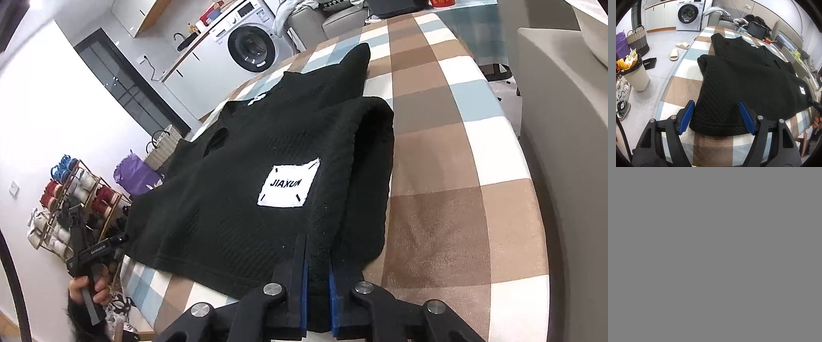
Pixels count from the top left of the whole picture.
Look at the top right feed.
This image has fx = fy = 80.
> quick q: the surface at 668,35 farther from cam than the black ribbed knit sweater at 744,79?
Yes.
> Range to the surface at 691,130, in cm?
Approximately 11.7 cm.
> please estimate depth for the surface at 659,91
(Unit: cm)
Approximately 63.8 cm.
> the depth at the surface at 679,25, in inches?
Approximately 59.5 in.
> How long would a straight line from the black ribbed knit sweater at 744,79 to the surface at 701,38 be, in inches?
Approximately 11.4 in.
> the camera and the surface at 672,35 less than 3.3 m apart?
Yes.
